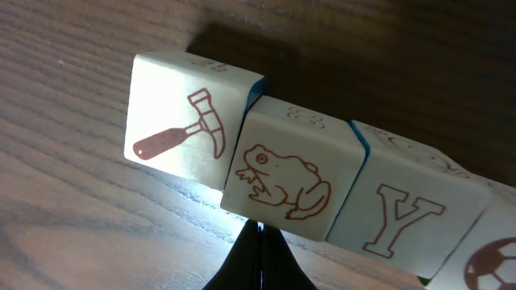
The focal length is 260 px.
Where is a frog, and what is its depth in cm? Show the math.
Position in the image: (286, 174)
Edges: (246, 164), (327, 205)
Apparent size = √((327 - 246)² + (205 - 164)²) = 91 px
True size ≈ 2.3 cm
Distance from the camera = focal length · true size / apparent size = 260 · 2.3 / 91 = 6.6 cm
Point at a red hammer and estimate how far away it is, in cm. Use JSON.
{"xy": [165, 142], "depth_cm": 6.9}
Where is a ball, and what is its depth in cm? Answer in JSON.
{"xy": [492, 262], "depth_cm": 6.4}
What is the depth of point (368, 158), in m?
0.061
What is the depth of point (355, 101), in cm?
8.6
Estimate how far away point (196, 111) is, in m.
0.065
